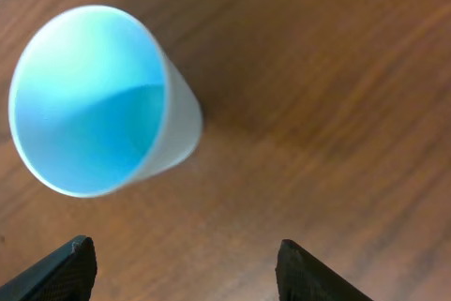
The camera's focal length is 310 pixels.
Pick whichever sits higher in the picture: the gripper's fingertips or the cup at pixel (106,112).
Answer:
In the picture, the cup at pixel (106,112) appears higher than the gripper's fingertips.
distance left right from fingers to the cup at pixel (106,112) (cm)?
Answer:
Looks like 4.6cm to the left.
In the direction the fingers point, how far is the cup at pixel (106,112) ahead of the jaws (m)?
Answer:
About 0.103m, forward only.
